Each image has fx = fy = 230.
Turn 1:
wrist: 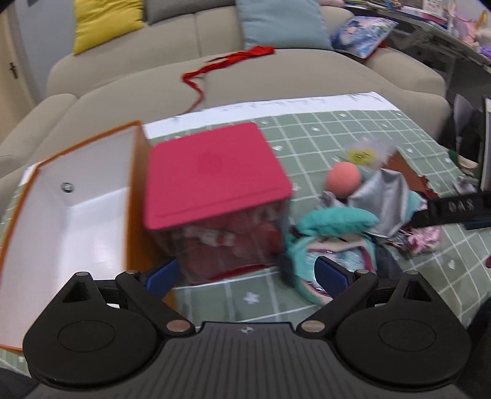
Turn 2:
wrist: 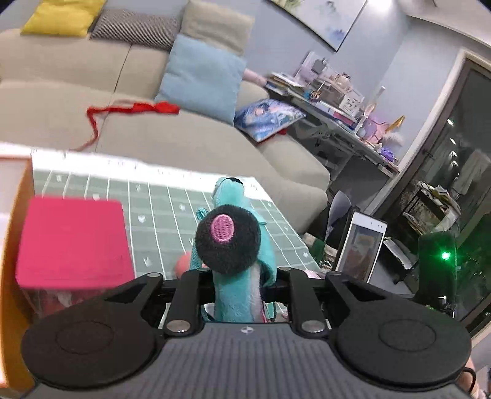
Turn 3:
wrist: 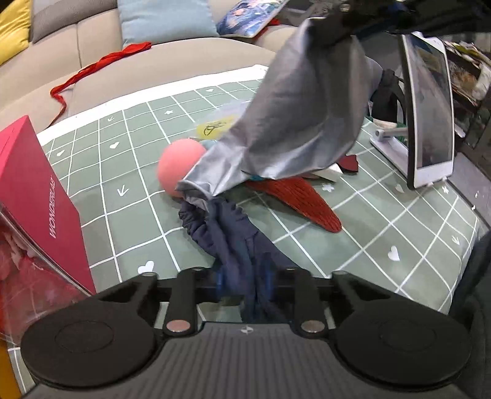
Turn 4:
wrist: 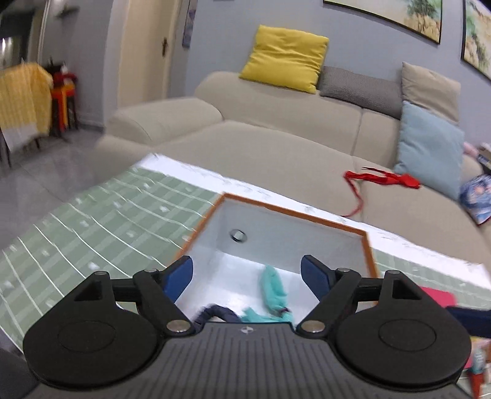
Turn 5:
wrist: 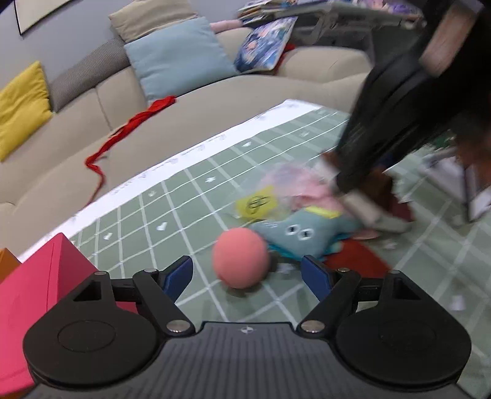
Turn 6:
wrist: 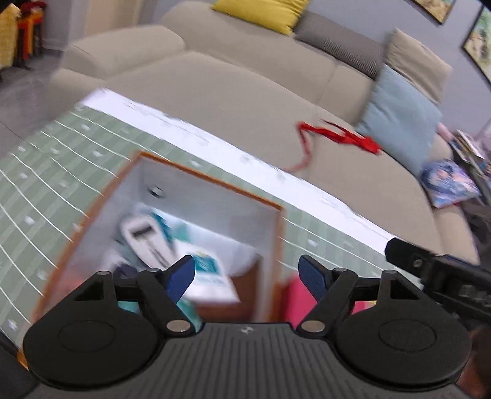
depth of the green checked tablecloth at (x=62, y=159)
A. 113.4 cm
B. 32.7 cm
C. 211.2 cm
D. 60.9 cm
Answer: B
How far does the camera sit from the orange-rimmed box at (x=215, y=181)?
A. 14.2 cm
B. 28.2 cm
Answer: B
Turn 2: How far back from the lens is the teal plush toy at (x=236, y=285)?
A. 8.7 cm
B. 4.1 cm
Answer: A
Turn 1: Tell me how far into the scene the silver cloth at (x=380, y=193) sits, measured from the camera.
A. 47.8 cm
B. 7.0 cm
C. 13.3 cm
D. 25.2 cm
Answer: D
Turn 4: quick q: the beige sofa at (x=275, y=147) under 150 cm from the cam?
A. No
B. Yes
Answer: B
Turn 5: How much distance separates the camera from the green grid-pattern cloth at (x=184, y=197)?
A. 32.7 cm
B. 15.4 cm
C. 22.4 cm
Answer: A
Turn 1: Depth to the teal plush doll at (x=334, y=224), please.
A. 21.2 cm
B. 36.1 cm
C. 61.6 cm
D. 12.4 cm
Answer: A
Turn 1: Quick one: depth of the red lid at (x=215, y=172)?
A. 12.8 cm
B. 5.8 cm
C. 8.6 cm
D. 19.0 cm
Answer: D
